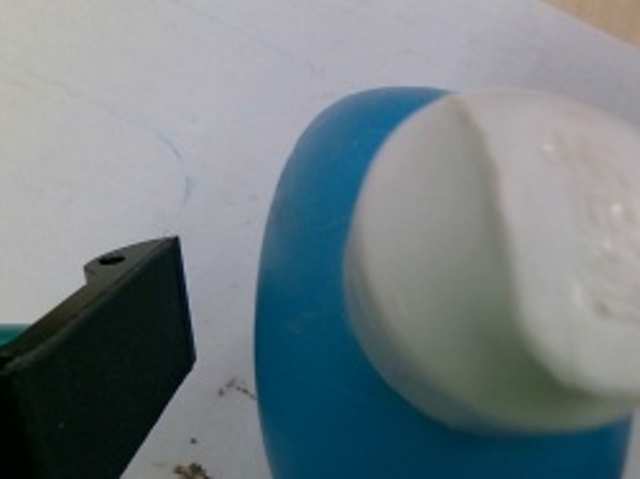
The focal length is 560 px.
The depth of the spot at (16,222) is 247 millimetres.
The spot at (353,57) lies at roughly 291 millimetres from the camera.
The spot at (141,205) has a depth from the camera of 253 millimetres.
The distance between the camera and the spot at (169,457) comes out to 214 millimetres.
